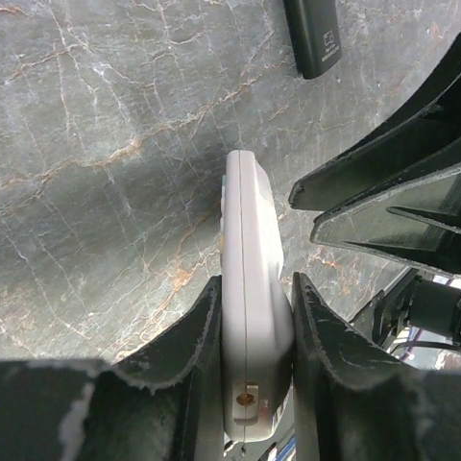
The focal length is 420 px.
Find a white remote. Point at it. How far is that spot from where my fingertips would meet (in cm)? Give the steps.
Where the fingertips would meet: at (260, 283), depth ≈ 14.9 cm
White remote: at (257, 317), depth ≈ 10.6 cm
Forward = object depth − fingertip depth = 10.6 − 14.9 = -4.3 cm
Right of the fingertips ≈ 0.0 cm
Down from the fingertips ≈ 0.3 cm
Distance = √(forward² + right² + down²) = √((-4.3)² + 0.0² + 0.3²) = 4.3 cm
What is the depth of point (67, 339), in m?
0.17
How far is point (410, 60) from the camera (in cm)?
39.2
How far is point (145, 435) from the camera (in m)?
0.05
